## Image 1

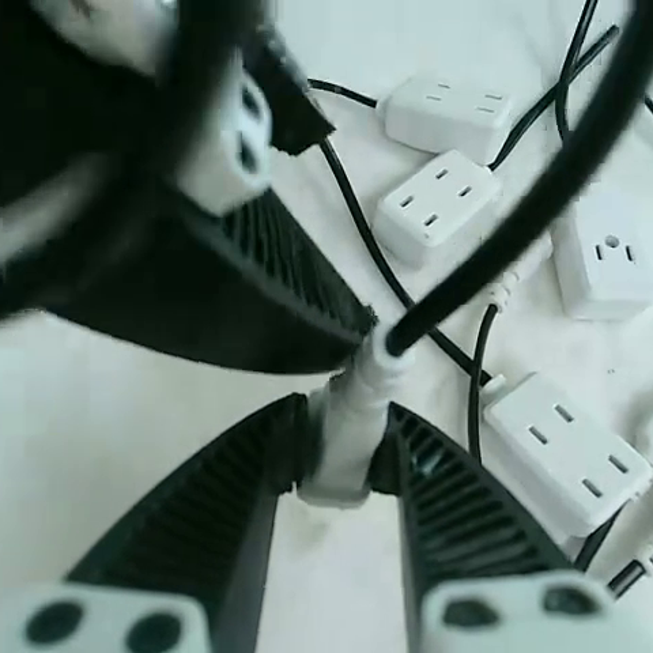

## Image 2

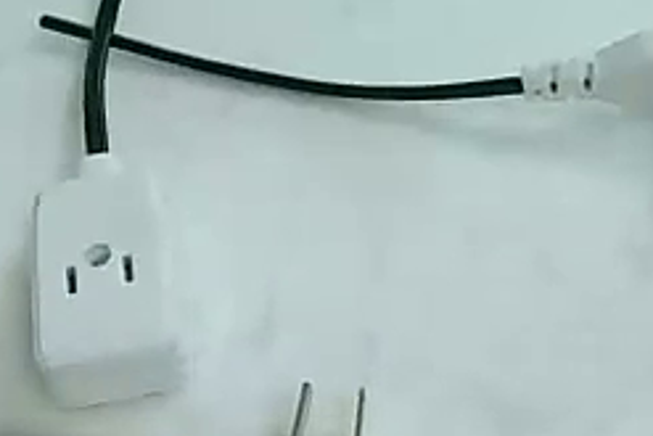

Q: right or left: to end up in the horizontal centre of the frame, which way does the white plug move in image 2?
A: right
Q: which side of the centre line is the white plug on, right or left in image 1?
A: right
